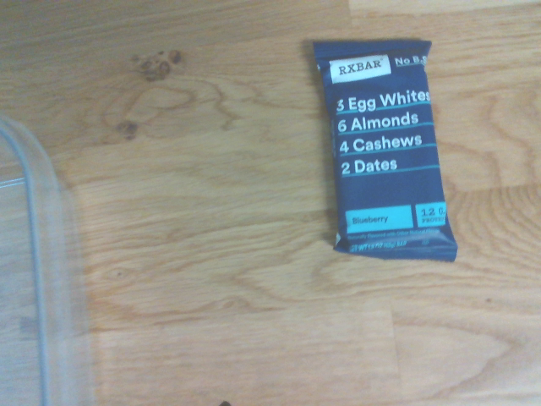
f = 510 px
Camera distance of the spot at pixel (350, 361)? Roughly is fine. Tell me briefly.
Roughly 27 cm.
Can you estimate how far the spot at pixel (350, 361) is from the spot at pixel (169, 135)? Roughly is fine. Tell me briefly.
About 16 cm.
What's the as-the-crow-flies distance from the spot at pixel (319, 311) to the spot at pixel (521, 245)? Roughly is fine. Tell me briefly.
~11 cm
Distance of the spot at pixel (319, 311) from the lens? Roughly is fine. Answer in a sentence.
I'd estimate 28 cm.
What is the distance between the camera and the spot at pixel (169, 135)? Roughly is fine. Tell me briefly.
30 cm, roughly.
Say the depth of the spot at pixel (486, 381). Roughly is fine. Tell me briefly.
About 26 cm from the camera.
